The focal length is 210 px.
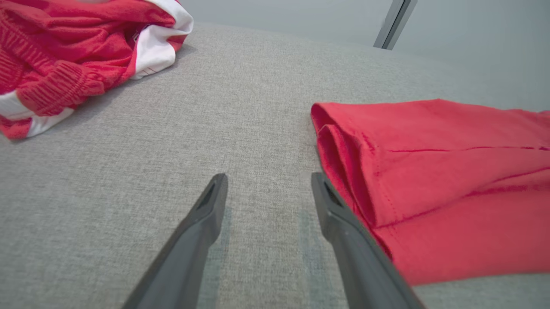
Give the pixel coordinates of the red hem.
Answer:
[450,180]

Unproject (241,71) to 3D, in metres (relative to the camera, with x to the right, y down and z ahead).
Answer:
(-0.035, -0.096, 0.215)

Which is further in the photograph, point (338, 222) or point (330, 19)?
point (330, 19)

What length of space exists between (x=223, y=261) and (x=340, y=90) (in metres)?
0.191

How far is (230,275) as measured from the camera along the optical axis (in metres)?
0.106

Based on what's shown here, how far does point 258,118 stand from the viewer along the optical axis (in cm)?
17.2

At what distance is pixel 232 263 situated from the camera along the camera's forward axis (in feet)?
0.356

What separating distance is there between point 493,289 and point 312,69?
0.774 feet

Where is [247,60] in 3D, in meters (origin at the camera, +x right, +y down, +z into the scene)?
(-0.031, -0.117, 0.235)

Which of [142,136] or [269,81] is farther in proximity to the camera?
[269,81]

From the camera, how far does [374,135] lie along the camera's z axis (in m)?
0.141

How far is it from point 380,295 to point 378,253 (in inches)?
0.52

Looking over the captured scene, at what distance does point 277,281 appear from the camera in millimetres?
107

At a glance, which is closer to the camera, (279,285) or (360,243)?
(360,243)

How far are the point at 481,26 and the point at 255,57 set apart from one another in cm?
76.0

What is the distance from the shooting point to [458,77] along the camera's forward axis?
29.3 centimetres

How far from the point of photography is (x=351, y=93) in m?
0.214

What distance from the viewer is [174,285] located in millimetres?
59
